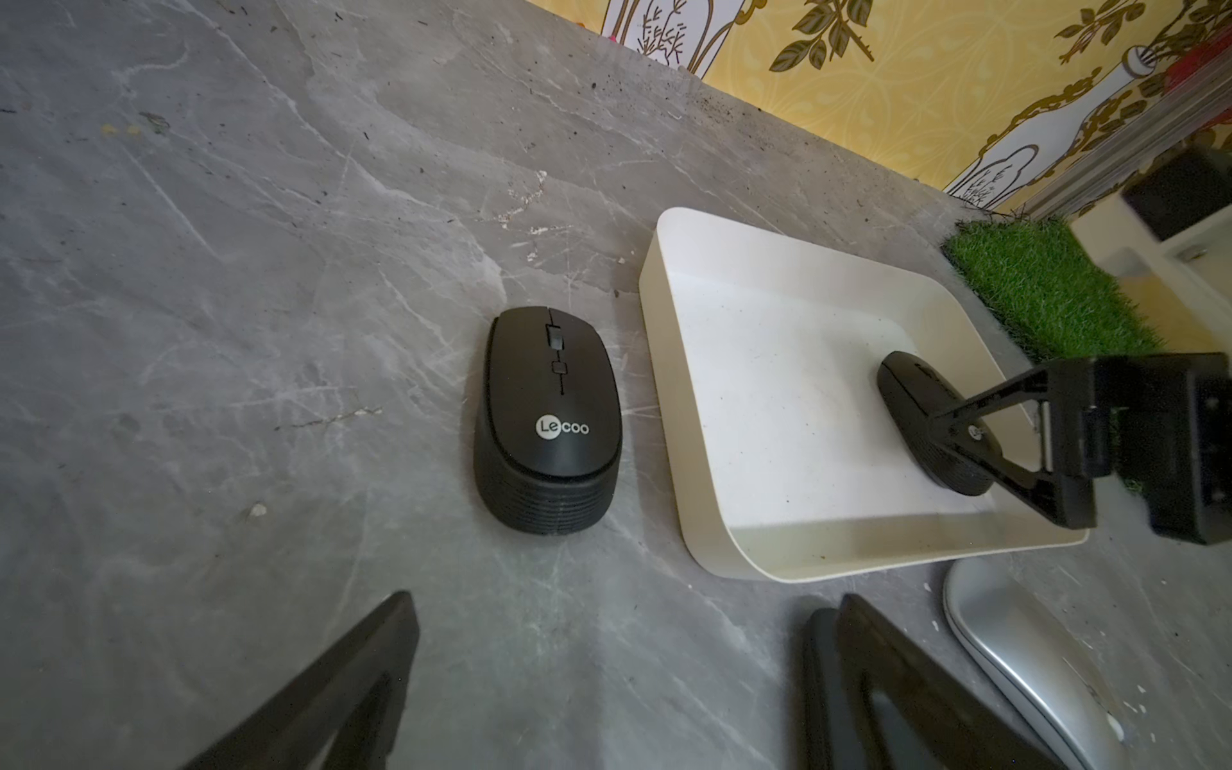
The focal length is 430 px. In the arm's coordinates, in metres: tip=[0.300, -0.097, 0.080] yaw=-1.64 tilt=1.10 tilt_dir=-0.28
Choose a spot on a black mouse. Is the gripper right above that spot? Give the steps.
Black mouse: at (549, 434)
Where the gripper would land: (536, 642)
Offset right in the picture ≈ -0.009 m, after correcting for the viewing angle (in raw pixels, the point is right of the landing spot)
Offset up in the picture ≈ 0.061 m
Picture right, in the arm's axes = (cos(yaw), sin(yaw)) = (cos(-1.64), sin(-1.64)) = (-0.069, -0.998)
Picture up, in the arm's axes = (-sin(yaw), cos(yaw)) = (0.998, -0.069)
Move = offset right × picture right + offset up × picture up = -0.009 × (-0.069, -0.998) + 0.061 × (0.998, -0.069) = (0.061, 0.005) m
New position = tip + move = (0.300, -0.097) + (0.061, 0.005) = (0.361, -0.092) m
Length of the move = √(0.061² + 0.005²) = 0.061 m
Lined up (within 0.02 m)? 0.061 ≥ 0.02, so no
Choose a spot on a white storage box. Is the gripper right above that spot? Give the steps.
White storage box: at (776, 319)
Where the gripper would land: (536, 642)
Offset right in the picture ≈ 0.151 m
Offset up in the picture ≈ 0.188 m
Picture right, in the arm's axes = (cos(yaw), sin(yaw)) = (cos(-1.64), sin(-1.64)) = (-0.069, -0.998)
Picture up, in the arm's axes = (-sin(yaw), cos(yaw)) = (0.998, -0.069)
Move = offset right × picture right + offset up × picture up = 0.151 × (-0.069, -0.998) + 0.188 × (0.998, -0.069) = (0.177, -0.164) m
New position = tip + move = (0.300, -0.097) + (0.177, -0.164) = (0.477, -0.261) m
Length of the move = √(0.177² + (-0.164)²) = 0.241 m
Lined up (within 0.02 m)? 0.241 ≥ 0.02, so no
